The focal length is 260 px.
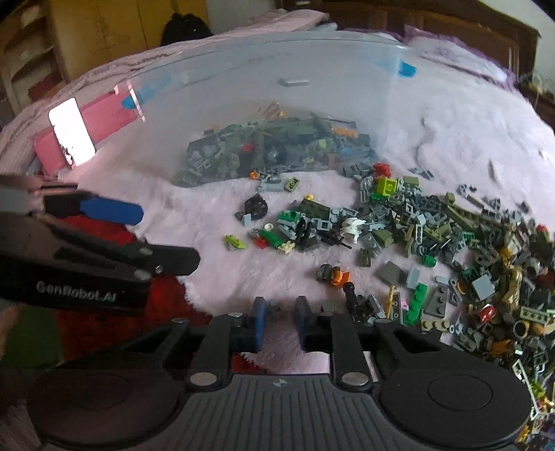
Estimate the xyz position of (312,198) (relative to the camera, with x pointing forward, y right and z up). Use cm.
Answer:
(23.9, 2.9, 4.1)

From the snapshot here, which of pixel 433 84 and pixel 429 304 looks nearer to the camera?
pixel 429 304

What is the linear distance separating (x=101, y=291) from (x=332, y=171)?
244mm

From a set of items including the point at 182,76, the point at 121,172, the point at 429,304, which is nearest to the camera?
the point at 429,304

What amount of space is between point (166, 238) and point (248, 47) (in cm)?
18.0

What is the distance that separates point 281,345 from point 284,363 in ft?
0.04

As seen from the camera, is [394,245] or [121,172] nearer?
[394,245]

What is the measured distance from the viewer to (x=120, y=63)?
0.59m

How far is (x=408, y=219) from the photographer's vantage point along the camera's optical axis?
19.9 centimetres

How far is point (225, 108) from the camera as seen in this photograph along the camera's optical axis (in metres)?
0.21

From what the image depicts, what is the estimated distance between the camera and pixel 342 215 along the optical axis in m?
0.22

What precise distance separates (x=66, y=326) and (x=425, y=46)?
6.210 ft

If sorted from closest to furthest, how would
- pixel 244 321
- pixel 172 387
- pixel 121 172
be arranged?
pixel 172 387 → pixel 244 321 → pixel 121 172

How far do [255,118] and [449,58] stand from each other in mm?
1569

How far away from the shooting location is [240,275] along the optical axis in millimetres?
192

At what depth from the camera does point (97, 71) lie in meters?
0.54

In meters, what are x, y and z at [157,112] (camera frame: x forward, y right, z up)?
(0.204, -0.118, 0.125)

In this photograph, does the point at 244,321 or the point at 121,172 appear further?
the point at 121,172

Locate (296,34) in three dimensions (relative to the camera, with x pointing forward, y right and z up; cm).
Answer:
(27.4, 2.2, 29.2)

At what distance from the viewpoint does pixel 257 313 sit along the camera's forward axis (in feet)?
0.37

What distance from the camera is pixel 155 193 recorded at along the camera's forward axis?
0.894 ft

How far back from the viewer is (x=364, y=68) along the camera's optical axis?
17.9 cm

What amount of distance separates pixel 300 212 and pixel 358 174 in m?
0.08
